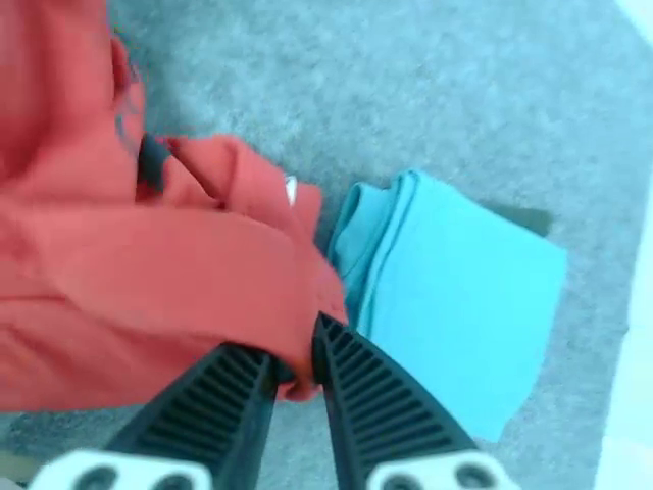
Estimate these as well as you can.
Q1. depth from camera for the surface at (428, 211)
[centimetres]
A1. 28

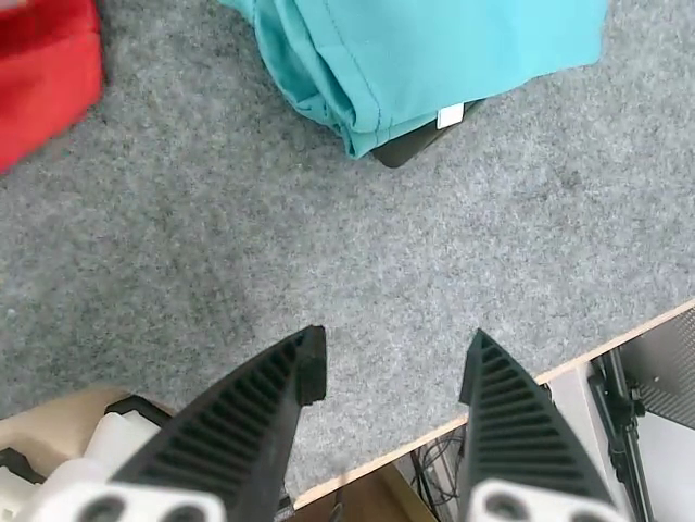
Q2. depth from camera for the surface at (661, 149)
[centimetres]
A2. 30

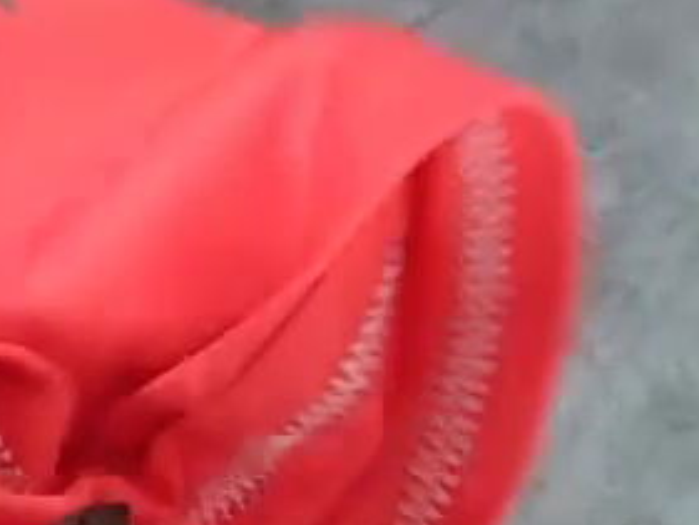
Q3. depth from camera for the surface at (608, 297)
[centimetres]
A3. 20

